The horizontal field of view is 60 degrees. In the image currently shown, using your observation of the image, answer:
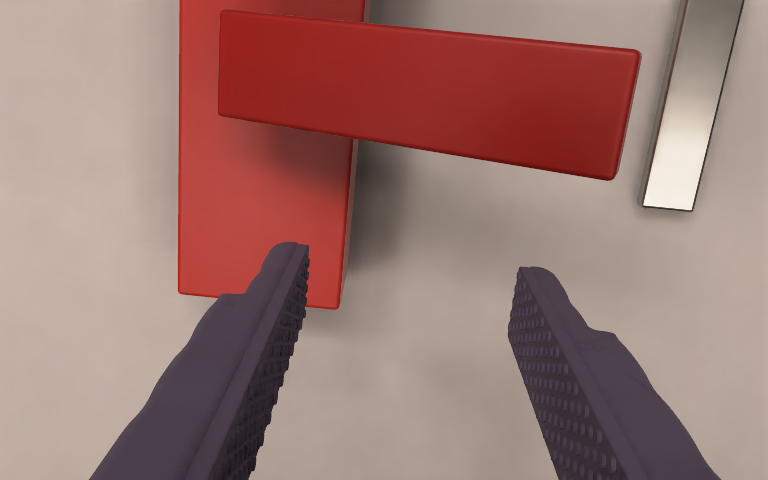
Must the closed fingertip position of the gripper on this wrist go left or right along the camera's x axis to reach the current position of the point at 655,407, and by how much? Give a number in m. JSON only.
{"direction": "right", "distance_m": 0.044}

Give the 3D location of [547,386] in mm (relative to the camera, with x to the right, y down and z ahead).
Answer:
(38, 34, 156)

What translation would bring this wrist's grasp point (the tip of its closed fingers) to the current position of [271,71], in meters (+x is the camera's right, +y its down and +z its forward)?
(-0.045, -0.072, 0.012)

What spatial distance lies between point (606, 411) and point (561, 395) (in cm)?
2.1

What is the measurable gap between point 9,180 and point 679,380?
0.346 m

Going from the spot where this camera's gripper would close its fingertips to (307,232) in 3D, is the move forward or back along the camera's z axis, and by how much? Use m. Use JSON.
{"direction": "forward", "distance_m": 0.068}

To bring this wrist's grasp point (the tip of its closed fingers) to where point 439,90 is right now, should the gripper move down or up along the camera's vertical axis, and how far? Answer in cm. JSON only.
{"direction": "up", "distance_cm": 6.1}

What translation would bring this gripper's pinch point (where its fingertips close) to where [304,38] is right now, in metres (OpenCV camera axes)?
(-0.034, -0.080, 0.005)

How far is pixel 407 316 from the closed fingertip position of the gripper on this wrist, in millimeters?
129

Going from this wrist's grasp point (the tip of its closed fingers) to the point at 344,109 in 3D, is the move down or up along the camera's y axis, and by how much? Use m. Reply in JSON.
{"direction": "up", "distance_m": 0.058}

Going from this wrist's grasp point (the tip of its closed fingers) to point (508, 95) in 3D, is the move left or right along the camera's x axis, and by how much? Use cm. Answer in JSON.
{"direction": "right", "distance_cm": 2.8}

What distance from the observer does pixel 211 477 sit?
98mm

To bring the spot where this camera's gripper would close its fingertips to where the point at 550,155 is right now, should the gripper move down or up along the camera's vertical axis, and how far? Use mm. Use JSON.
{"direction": "up", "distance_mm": 40}

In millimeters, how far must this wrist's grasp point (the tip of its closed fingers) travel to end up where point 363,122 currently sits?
55

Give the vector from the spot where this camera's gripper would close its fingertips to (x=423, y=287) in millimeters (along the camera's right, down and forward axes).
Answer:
(11, 8, 122)

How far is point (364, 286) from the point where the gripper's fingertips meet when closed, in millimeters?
124

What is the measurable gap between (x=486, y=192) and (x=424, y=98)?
12.0 cm

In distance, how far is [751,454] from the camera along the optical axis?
35.3 centimetres

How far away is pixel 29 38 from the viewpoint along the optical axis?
29.9 cm

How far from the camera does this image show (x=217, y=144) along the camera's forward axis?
0.265 m
